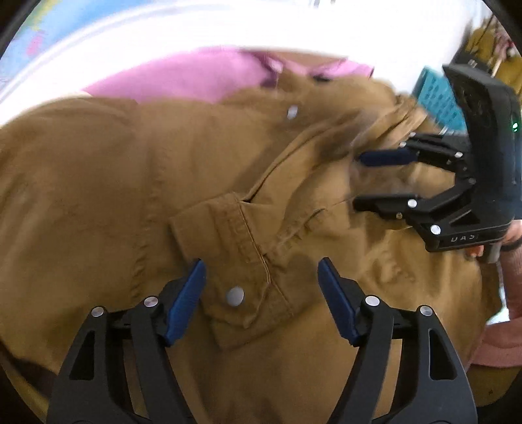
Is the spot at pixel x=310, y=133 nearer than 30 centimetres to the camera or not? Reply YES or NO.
YES
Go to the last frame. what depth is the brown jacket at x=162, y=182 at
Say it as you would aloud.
thirteen centimetres
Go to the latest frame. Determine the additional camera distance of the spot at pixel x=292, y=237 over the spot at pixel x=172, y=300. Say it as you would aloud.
five centimetres
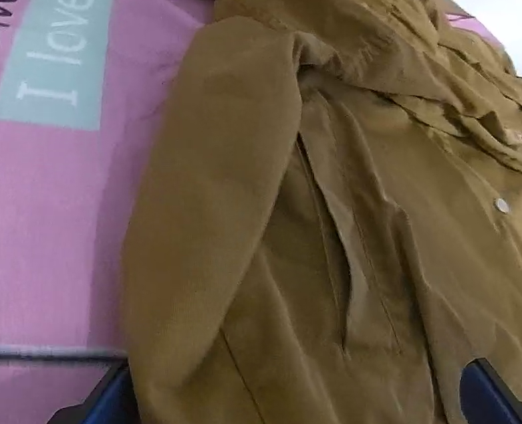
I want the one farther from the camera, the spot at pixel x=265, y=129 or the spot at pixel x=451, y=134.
the spot at pixel x=451, y=134
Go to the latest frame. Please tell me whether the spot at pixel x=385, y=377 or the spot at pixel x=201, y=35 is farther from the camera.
the spot at pixel x=201, y=35
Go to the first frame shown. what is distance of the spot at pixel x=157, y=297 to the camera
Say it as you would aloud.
seven centimetres
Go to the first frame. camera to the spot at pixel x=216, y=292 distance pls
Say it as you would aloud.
eleven centimetres
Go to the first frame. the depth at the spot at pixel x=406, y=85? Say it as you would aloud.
forty-seven centimetres
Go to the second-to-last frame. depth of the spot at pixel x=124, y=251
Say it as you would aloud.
twelve centimetres
